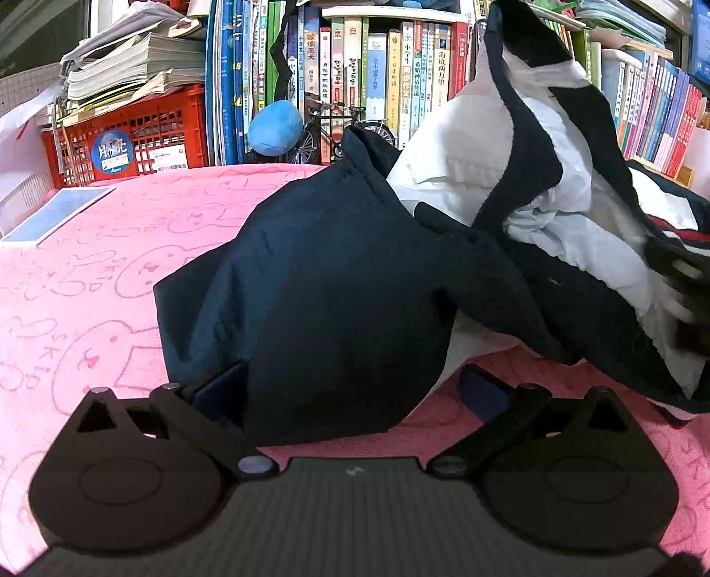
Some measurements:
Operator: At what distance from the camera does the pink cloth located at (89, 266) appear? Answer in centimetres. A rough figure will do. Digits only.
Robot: 23
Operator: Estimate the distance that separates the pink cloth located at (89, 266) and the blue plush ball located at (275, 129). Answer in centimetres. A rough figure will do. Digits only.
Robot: 27
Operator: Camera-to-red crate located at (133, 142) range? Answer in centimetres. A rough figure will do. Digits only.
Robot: 39
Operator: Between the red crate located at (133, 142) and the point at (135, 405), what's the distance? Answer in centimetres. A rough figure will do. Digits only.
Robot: 49
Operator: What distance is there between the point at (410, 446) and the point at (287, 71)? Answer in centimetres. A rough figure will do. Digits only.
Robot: 45
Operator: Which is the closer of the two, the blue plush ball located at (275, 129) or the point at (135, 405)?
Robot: point at (135, 405)
